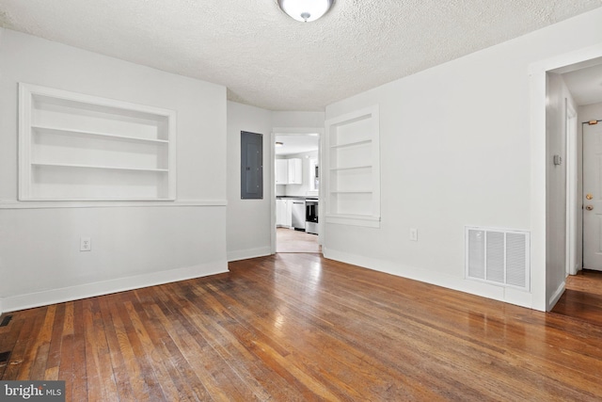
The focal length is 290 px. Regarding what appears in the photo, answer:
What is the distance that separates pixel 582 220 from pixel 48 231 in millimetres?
6268

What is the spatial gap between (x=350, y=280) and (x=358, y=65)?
2439 mm

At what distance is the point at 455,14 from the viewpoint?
7.41 feet

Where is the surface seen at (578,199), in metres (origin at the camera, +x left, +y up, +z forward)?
(-3.73, 0.03, 3.85)

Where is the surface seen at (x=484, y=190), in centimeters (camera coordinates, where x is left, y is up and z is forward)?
(-180, 10, 281)

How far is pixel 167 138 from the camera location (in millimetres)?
3354

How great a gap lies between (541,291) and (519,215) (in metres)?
0.66

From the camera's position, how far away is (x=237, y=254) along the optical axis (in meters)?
4.53

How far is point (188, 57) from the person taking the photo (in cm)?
298

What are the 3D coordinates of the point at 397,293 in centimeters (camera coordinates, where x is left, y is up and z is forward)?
(-98, -94, 291)

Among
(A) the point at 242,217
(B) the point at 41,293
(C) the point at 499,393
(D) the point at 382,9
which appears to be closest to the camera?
(C) the point at 499,393

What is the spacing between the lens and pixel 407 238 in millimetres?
3475

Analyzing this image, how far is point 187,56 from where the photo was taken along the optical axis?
2.96m

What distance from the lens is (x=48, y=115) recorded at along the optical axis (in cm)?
273

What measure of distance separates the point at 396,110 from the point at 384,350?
2.83 m

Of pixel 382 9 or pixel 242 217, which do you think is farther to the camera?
pixel 242 217

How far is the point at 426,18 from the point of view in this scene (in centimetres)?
230

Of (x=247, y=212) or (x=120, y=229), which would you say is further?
(x=247, y=212)

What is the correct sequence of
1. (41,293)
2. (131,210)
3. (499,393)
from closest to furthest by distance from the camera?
(499,393) < (41,293) < (131,210)

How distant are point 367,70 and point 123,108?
2719 mm

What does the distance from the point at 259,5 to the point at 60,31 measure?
6.02 feet

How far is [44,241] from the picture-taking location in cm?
262

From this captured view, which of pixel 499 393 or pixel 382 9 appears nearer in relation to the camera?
pixel 499 393
